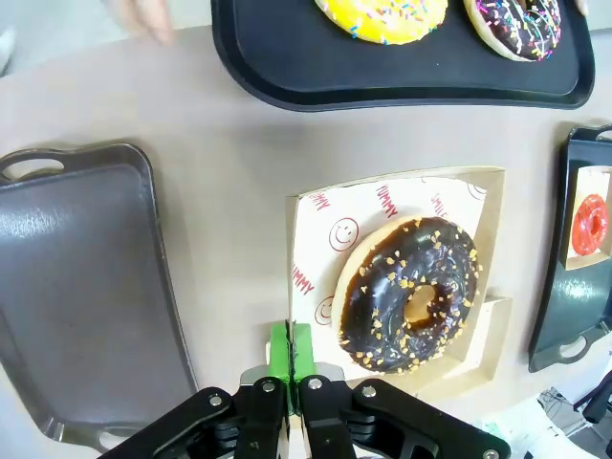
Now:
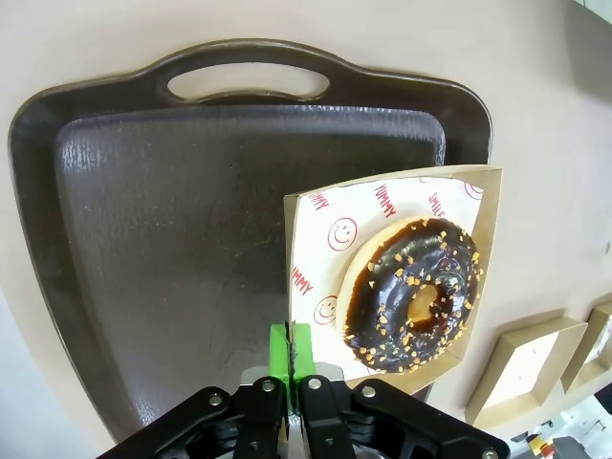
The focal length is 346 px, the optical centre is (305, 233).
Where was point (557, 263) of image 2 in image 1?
hidden
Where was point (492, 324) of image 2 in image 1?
[255, 321]
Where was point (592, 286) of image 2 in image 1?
hidden
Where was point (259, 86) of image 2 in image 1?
[40, 168]
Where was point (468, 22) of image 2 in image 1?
[149, 90]
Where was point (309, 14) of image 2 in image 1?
[57, 122]
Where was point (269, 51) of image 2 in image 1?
[24, 155]
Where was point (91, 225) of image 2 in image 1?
out of view
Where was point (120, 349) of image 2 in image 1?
[11, 324]
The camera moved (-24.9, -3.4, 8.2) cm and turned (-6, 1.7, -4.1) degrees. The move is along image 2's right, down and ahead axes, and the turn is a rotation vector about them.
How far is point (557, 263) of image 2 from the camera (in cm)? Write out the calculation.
In image 1: hidden, so can't triangulate
Depth by eye ≈ 27.6 cm
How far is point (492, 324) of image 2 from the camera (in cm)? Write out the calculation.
In image 1: (255, 321)
Lens distortion: too large to triangulate
Depth by eye ≈ 28.9 cm
